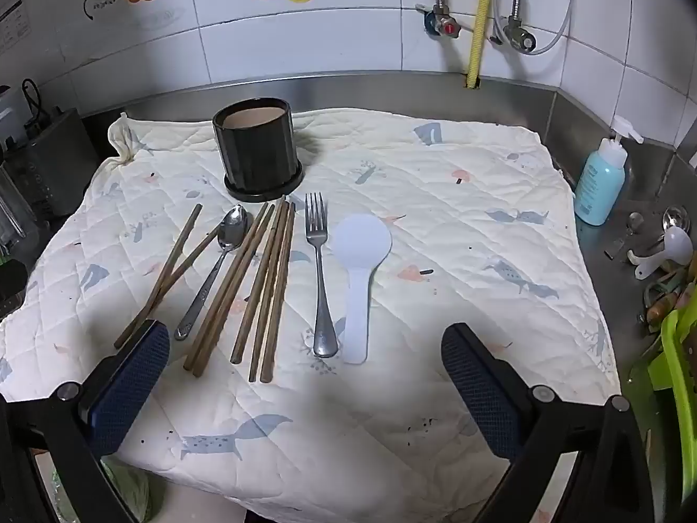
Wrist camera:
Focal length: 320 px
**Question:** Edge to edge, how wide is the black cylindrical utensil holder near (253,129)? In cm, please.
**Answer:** 10 centimetres

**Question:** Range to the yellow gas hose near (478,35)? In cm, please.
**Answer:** 40 centimetres

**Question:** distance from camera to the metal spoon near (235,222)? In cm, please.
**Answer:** 38 centimetres

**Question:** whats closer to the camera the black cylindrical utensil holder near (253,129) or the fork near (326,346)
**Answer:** The fork

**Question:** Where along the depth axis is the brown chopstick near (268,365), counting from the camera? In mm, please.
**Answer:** 260 millimetres

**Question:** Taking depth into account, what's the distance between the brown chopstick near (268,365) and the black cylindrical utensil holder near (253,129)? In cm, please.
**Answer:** 26 centimetres

